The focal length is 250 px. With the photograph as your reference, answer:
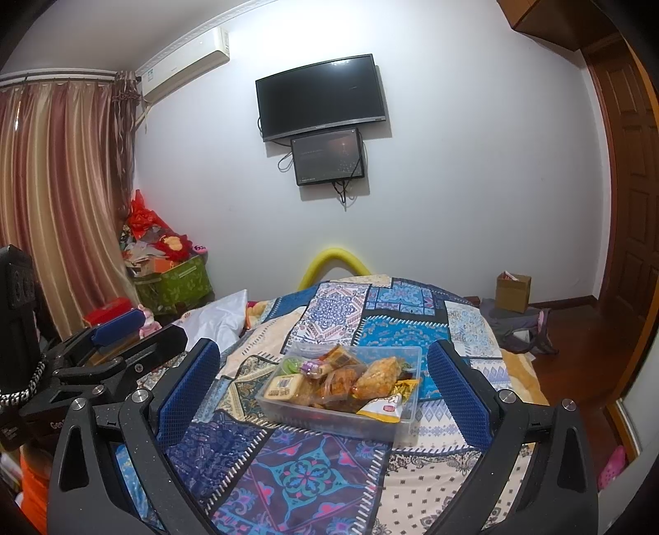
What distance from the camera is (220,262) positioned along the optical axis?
1.807 m

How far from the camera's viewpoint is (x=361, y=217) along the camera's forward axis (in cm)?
145.8

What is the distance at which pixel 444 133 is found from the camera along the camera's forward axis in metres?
1.153

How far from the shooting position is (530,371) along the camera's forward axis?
0.366 metres

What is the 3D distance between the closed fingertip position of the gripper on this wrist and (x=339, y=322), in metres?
0.532

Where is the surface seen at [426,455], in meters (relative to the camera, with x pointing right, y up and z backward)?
(0.151, -0.263, -0.275)

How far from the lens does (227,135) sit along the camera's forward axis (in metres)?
1.448

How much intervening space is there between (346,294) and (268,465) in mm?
518

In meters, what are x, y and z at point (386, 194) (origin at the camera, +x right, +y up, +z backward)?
(0.364, 0.446, -1.373)

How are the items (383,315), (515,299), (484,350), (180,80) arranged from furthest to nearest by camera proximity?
(180,80)
(515,299)
(383,315)
(484,350)

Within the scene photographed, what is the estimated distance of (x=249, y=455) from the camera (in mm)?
321

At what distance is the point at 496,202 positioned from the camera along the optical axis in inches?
47.49

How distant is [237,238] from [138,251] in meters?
0.794

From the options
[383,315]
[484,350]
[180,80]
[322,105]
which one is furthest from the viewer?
[180,80]

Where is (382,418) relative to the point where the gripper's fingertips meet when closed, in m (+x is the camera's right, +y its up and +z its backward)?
(0.079, -0.157, -0.164)

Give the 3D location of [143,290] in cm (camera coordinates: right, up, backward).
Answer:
(-126.1, -12.4, -147.6)

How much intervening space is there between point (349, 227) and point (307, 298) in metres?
0.808

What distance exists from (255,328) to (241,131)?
4.327 feet

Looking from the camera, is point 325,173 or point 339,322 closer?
point 339,322

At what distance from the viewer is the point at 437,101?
42.85 inches

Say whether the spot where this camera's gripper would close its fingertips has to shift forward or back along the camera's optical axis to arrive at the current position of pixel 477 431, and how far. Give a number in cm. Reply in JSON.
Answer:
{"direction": "back", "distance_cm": 6.9}

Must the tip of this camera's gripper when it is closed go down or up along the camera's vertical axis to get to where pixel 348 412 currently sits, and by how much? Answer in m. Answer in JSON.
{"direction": "down", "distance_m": 0.170}

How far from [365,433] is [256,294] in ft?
5.238

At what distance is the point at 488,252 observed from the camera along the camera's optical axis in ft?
4.352

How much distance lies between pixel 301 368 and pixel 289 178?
1316mm

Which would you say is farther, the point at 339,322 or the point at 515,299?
the point at 515,299

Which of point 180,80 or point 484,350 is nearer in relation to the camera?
point 484,350
